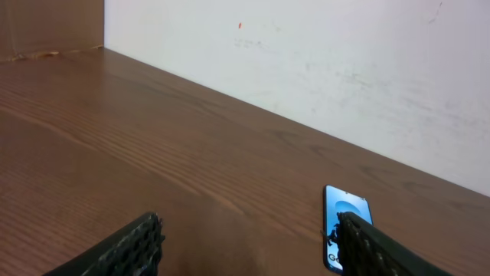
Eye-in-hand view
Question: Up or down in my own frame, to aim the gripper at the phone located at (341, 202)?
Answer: down

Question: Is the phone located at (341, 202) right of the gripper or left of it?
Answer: right

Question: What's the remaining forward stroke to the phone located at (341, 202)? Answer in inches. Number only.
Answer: 9.2

